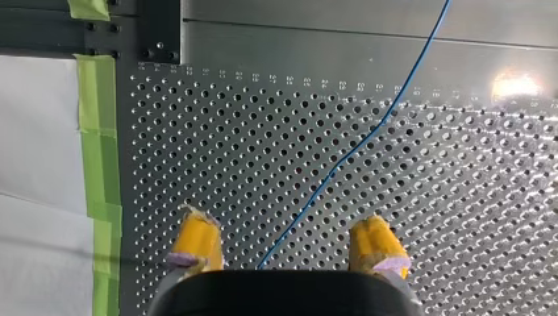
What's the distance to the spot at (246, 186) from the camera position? 496 mm
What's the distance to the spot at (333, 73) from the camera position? 441 mm
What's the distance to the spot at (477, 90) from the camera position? 422 mm
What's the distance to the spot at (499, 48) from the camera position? 408 mm
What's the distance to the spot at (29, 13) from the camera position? 488 mm
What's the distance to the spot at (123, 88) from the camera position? 487 mm
